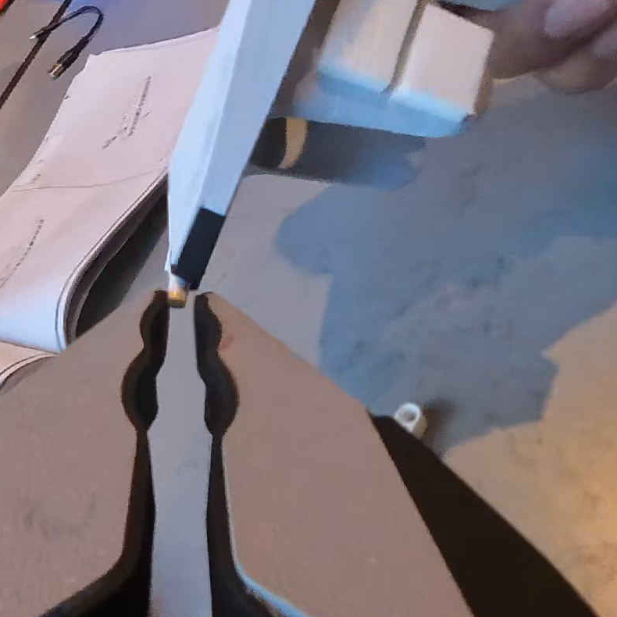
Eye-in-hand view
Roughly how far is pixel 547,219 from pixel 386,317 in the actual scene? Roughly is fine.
My estimate is 6 cm.
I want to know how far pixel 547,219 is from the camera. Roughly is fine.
Depth: 23 cm.
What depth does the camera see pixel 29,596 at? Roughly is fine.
The camera is 6 cm from pixel 29,596.
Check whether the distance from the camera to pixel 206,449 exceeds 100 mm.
Yep.
